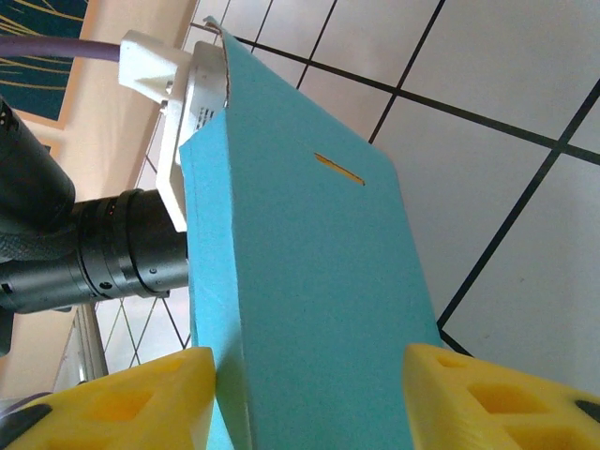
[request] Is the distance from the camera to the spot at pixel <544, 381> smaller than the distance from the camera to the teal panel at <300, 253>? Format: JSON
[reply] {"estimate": true}
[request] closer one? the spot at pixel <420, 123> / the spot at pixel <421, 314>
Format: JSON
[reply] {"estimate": "spot at pixel <421, 314>"}
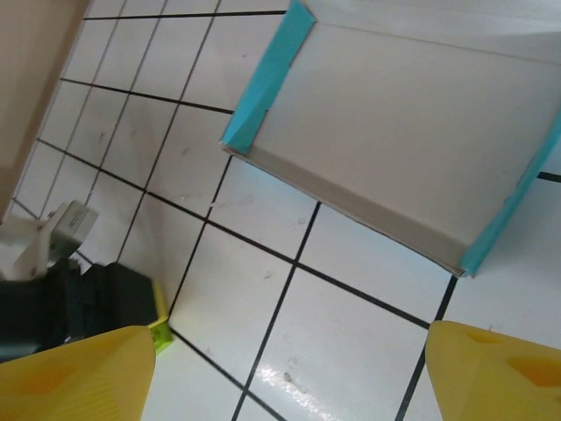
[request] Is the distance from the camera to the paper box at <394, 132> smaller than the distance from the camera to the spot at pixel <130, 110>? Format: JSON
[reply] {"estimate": true}
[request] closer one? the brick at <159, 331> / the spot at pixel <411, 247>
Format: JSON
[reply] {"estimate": "spot at pixel <411, 247>"}
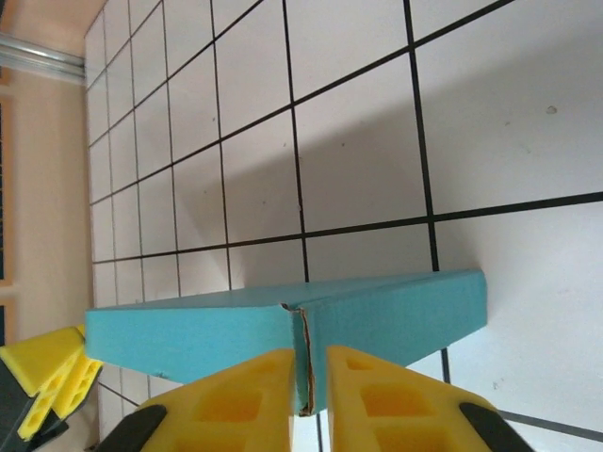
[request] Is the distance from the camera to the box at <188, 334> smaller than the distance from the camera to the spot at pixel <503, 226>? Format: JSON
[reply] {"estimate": true}
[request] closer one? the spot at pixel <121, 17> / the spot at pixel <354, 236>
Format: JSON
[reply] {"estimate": "spot at pixel <354, 236>"}
